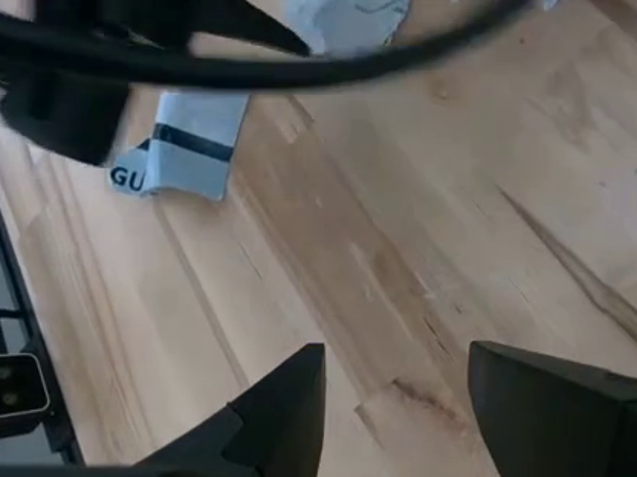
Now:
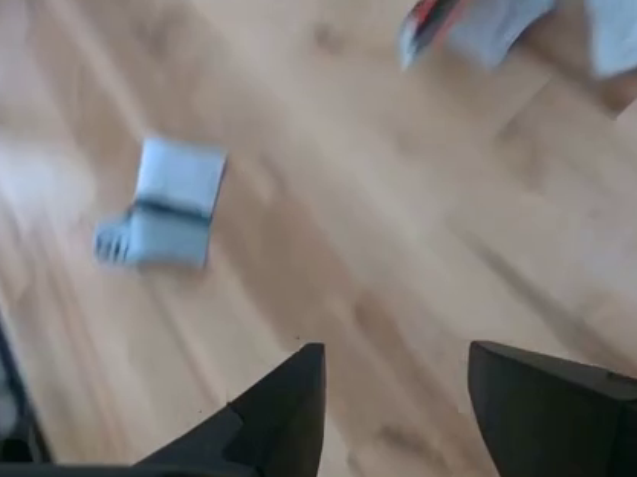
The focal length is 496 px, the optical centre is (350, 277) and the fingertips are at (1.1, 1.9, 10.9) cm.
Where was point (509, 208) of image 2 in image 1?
[548, 165]
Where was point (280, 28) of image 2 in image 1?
out of view
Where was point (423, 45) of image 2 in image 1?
out of view
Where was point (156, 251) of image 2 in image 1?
[173, 183]
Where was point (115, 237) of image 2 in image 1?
[131, 167]
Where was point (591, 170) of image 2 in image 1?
out of view
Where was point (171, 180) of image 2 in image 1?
[192, 114]
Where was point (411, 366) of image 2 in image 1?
[427, 320]
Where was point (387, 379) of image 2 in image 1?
[402, 332]
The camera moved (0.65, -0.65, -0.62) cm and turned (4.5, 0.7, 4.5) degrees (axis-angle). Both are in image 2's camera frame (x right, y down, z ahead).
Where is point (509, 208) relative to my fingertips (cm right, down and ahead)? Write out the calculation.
In image 1: (548, 165)
Lens distortion: small
With the camera's turn undone = (548, 165) rotated by (-4.5, -0.7, -4.5) degrees = (530, 191)
Shift in x = 530 - 509 = 21 px
Pixels from centre = 530 - 350 = 180 px
Depth = (focal length · move right - pixels from centre · move ahead) / shift = (496 · 0.65 - 180 · (-0.62)) / 21 = (322.4 - (-111.6)) / 21 = 434 / 21 = 20.7 cm
Right of the camera = (x - centre x) · depth / focal length = (509 - 350) · 20.7 / 496 = 6.6 cm
Down from the camera = (y - centre y) · depth / focal length = (208 - 277) · 20.7 / 496 = -2.9 cm
Offset = (right, down, depth) - fingertips = (6.6, -2.9, 20.7) - (1.1, 1.9, 10.9) = (5.5, -4.8, 9.8) cm
Between the fingers? no
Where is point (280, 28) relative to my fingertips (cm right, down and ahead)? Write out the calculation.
In image 1: out of view, so can't triangulate
Depth ≈ 27.5 cm
Right of the camera = (x - centre x) · depth / focal length = (280 - 350) · 27.5 / 496 = -3.9 cm
Down from the camera = (y - centre y) · depth / focal length = (28 - 277) · 27.5 / 496 = -13.8 cm
Offset = (right, down, depth) - fingertips = (-3.9, -13.8, 27.5) - (1.1, 1.9, 10.9) = (-5.0, -15.7, 16.6) cm
Between the fingers? no
